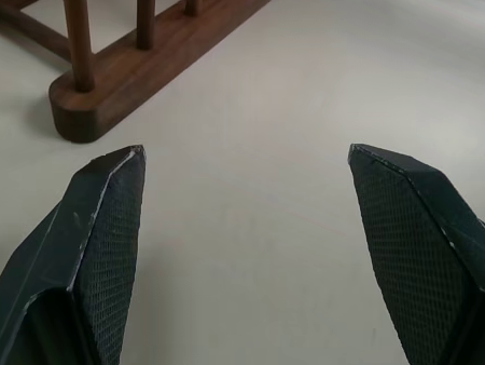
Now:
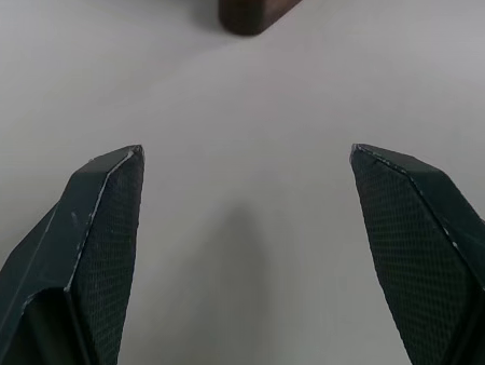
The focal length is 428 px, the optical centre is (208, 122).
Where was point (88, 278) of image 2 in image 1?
on the gripper
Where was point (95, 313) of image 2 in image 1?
on the gripper
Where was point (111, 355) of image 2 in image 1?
on the gripper
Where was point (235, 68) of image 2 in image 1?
[65, 179]
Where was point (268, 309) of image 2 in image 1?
out of view
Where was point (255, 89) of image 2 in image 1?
hidden
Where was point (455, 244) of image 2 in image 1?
on the gripper
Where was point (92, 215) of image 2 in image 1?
on the gripper
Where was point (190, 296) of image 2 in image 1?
out of view
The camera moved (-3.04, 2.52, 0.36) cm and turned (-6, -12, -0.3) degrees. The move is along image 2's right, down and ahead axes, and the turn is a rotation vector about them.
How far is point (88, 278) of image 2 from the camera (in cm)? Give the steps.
Match in image 1: it moves with the camera, so can't triangulate
Estimated depth ≈ 6.4 cm
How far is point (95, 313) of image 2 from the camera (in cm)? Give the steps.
Match in image 1: it moves with the camera, so can't triangulate
Estimated depth ≈ 6.5 cm
